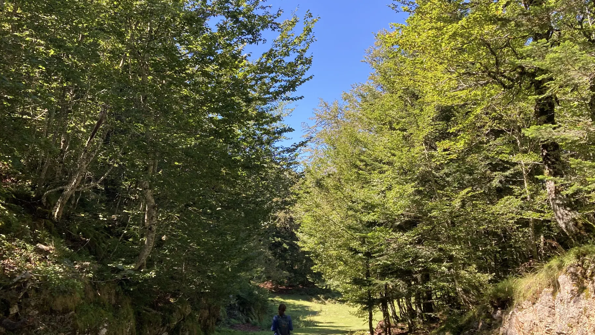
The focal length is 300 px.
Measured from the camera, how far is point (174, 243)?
27.7 feet

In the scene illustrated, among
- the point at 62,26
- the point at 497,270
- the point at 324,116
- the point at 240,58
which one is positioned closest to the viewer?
the point at 62,26

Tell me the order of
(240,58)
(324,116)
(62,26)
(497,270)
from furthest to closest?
(324,116) > (497,270) > (240,58) > (62,26)

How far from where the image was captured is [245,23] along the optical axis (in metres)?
7.24

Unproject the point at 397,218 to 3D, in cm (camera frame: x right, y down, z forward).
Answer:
(323, 165, 986)

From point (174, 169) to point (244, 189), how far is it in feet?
14.1

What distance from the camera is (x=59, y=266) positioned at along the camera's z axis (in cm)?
508

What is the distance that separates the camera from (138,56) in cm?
632

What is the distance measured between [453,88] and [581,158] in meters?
2.97

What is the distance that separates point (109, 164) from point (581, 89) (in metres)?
10.6

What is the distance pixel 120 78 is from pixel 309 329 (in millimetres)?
20318

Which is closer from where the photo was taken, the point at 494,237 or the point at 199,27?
the point at 199,27

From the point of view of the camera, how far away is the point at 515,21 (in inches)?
217

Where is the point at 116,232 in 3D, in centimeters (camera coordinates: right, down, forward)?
(-533, 192, 897)

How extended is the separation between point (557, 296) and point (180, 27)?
8.79 meters

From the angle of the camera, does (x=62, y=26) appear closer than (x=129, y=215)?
Yes

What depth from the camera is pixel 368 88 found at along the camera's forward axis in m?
16.9

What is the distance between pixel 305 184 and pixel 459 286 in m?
8.13

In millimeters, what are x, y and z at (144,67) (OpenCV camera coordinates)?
(-3321, -2175, 6628)

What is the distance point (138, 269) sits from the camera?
7.22 m

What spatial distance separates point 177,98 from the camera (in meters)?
6.89

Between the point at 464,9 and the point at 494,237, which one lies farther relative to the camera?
the point at 494,237

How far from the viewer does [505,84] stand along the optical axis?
6.57 m
